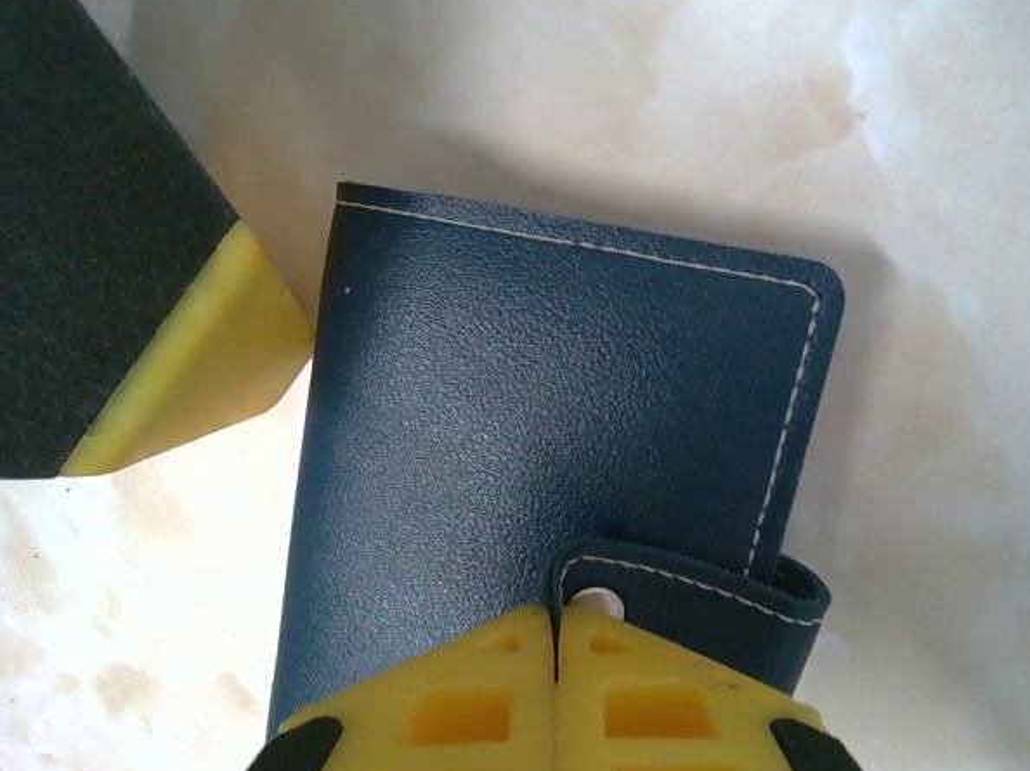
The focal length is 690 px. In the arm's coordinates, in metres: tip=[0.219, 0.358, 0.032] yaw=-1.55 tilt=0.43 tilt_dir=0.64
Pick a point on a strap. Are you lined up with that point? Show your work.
Strap: at (694, 591)
Spot straight below the gripper: (593, 581)
Gap right in the picture ≈ 0.017 m
Gap up in the picture ≈ 0.007 m
Picture right, in the arm's axes = (cos(yaw), sin(yaw)) = (cos(-1.55), sin(-1.55)) = (0.021, -1.000)
Picture up, in the arm's axes = (-sin(yaw), cos(yaw)) = (1.000, 0.021)
Move = gap right × picture right + gap up × picture up = 0.017 × (0.021, -1.000) + 0.007 × (1.000, 0.021) = (0.007, -0.017) m
New position = tip + move = (0.219, 0.358) + (0.007, -0.017) = (0.226, 0.341) m
Distance to move = √(0.007² + (-0.017)²) = 0.018 m
Lined up (within 0.02 m)? 0.018 < 0.02, so yes
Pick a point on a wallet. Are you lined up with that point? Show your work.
Wallet: at (521, 397)
Spot straight below the gripper: (593, 581)
Gap right in the picture ≈ -0.008 m
Gap up in the picture ≈ 0.033 m
Picture right, in the arm's axes = (cos(yaw), sin(yaw)) = (cos(-1.55), sin(-1.55)) = (0.021, -1.000)
Picture up, in the arm's axes = (-sin(yaw), cos(yaw)) = (1.000, 0.021)
Move = gap right × picture right + gap up × picture up = -0.008 × (0.021, -1.000) + 0.033 × (1.000, 0.021) = (0.033, 0.009) m
New position = tip + move = (0.219, 0.358) + (0.033, 0.009) = (0.252, 0.367) m
Distance to move = √(0.033² + 0.009²) = 0.034 m
Lined up (within 0.02 m)? 0.034 ≥ 0.02, so no
